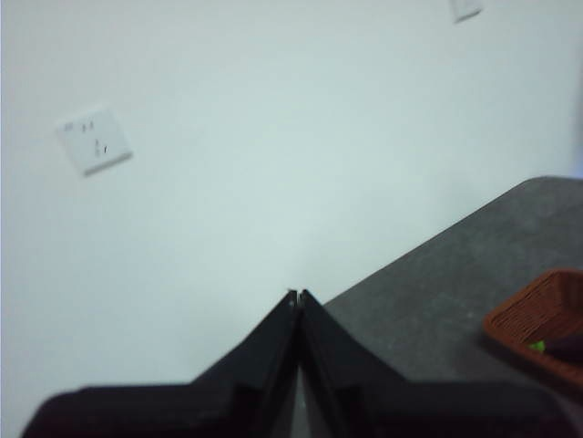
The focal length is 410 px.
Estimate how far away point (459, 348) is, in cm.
68.1
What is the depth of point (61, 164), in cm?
69.0
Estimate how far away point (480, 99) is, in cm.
101.8
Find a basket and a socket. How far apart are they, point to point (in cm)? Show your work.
Basket: at (538, 320), depth: about 66.4 cm
Socket: at (92, 140), depth: about 70.2 cm
Difference in the image plane: about 78.8 cm
Depth difference = 70.2 - 66.4 = 3.8 cm
Straight-line distance = sqrt(difference in the image plane^2 + depth difference^2) = sqrt(78.8^2 + 3.8^2) = 78.9 cm
